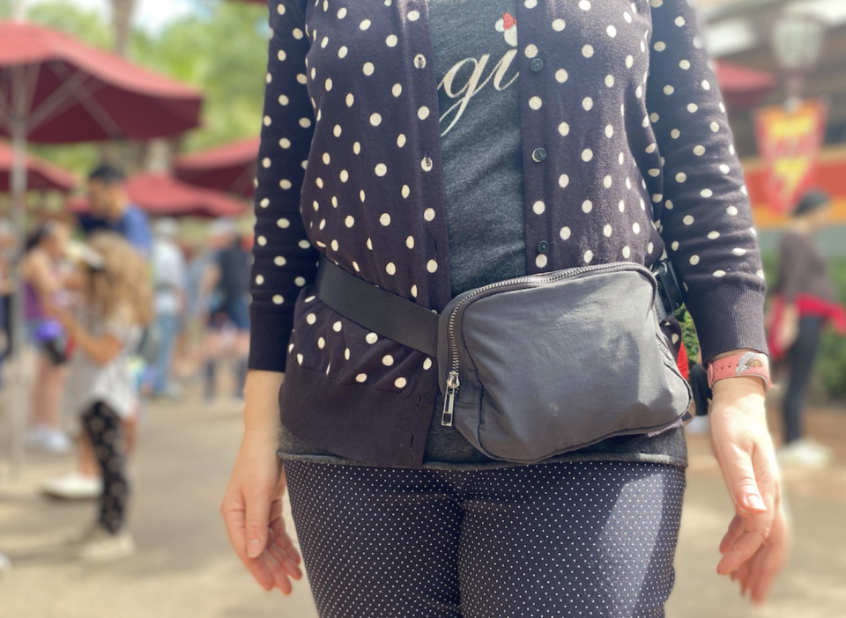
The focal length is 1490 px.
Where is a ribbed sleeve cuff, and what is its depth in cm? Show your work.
Pixel: (729, 320)
Edge pixels: (691, 315), (763, 324)
Span in the image = √((763 - 691)² + (324 - 315)²) = 73 px
True span ≈ 6.2 cm
Distance = focal length · true span / span in the image = 1490 · 6.2 / 73 = 126.5 cm
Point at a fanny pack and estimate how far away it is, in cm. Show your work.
Pixel: (538, 356)
Edge pixels: (315, 292), (686, 382)
Span in the image = √((686 - 315)² + (382 - 292)²) = 382 px
True span ≈ 31.3 cm
Distance = focal length · true span / span in the image = 1490 · 31.3 / 382 = 122.1 cm
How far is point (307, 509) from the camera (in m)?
1.289
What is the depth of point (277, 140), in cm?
135.9
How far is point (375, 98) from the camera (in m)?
1.269
